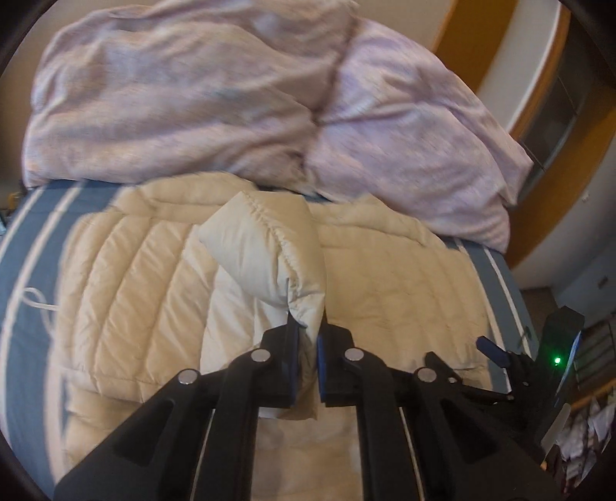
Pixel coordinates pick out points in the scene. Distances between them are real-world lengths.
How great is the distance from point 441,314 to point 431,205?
0.22 meters

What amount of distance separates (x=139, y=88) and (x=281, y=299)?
0.37 meters

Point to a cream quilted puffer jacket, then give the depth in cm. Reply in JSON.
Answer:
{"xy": [134, 277], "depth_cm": 19.4}

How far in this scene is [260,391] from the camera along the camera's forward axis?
6.6 centimetres

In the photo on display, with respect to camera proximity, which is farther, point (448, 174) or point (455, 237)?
point (455, 237)

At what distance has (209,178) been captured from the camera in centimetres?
28.5

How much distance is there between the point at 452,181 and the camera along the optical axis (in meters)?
0.35

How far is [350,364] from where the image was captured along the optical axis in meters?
0.07

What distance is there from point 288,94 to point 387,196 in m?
0.23

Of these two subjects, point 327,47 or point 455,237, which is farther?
point 455,237

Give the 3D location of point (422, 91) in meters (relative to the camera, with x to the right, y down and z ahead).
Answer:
(0.184, -0.251, 0.282)

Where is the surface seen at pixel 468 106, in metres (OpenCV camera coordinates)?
(0.287, -0.254, 0.290)

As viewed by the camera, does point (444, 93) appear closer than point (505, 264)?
Yes

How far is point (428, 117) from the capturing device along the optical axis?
29.0cm

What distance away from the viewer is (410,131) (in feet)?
1.02

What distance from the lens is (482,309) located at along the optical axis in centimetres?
26.5

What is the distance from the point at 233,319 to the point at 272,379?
13.0cm

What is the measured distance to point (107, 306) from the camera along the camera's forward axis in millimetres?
161
